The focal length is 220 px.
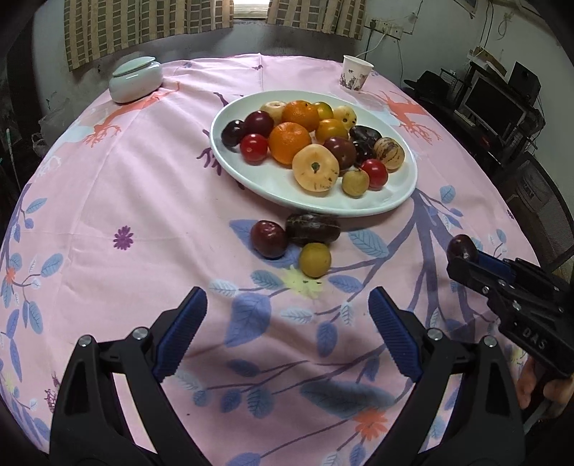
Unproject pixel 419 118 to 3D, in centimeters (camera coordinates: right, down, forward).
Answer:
(30.1, -24.8, 38.9)

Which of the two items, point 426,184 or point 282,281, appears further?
point 426,184

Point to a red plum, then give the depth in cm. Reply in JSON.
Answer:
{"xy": [268, 239], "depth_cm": 16.6}

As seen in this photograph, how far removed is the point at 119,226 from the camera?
0.176m

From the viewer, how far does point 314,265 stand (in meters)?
0.164

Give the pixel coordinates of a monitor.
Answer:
(492, 107)

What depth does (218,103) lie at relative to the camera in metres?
0.324

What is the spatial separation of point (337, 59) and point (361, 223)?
1189mm

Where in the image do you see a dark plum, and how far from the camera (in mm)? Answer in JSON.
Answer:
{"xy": [462, 247], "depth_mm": 135}

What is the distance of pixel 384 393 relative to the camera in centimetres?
12.0

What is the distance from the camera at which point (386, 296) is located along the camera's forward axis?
9.8 cm

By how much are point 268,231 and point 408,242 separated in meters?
0.149

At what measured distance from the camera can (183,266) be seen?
0.164 meters

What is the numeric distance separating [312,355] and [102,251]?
0.209m

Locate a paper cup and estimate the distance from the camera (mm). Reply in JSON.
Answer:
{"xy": [355, 74], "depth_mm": 387}

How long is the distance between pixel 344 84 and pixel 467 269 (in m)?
0.472

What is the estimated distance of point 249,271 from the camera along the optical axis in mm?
172

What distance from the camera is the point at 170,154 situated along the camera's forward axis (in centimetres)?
24.2

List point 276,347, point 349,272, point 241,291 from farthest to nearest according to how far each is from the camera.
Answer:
point 349,272
point 241,291
point 276,347

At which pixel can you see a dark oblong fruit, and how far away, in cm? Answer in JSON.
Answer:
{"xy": [313, 228], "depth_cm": 16.8}

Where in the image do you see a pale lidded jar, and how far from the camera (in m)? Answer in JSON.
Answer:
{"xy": [135, 80], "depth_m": 0.308}

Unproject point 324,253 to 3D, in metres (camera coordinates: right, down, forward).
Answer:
(0.029, 0.020, 0.166)

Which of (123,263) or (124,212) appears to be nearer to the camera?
(123,263)
